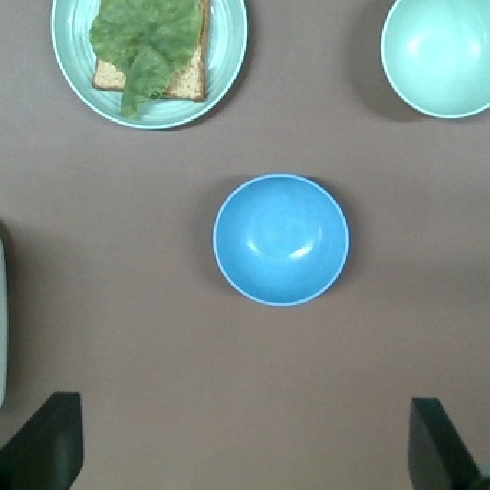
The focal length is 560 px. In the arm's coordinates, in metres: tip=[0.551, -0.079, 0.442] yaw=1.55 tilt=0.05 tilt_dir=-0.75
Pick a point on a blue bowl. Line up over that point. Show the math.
Blue bowl: at (282, 240)
Where the gripper would land: (287, 223)
Error right in the image ≈ -0.006 m
Error up in the image ≈ -0.019 m
Image right, in the arm's axes = (cos(yaw), sin(yaw)) = (cos(1.55), sin(1.55)) = (0.021, 1.000)
Image up, in the arm's axes = (-sin(yaw), cos(yaw)) = (-1.000, 0.021)
Move = error right × image right + error up × image up = -0.006 × (0.021, 1.000) + (-0.019) × (-1.000, 0.021) = (0.019, -0.006) m
Target = tip + move = (0.551, -0.079) + (0.019, -0.006) = (0.570, -0.085) m
Distance to move = √(0.019² + (-0.006)²) = 0.01992 m
Already lined up (within 0.02 m)? 0.01992 < 0.02, so yes
